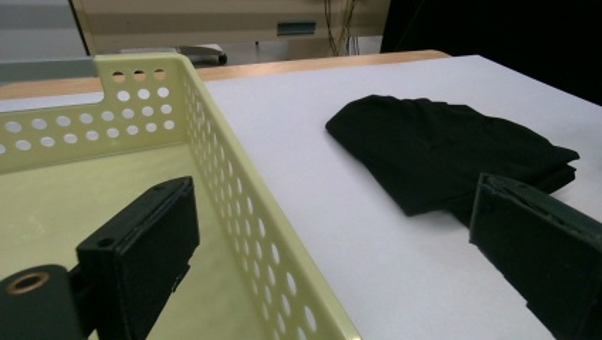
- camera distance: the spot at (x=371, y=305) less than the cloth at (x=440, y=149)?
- Yes
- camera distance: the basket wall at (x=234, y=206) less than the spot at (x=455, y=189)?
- Yes
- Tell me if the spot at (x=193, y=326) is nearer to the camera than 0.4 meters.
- Yes
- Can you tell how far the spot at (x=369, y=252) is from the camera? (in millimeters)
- 216 millimeters
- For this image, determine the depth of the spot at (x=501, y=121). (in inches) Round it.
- 13 inches
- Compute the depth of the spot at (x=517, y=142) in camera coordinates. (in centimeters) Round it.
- 30 centimeters
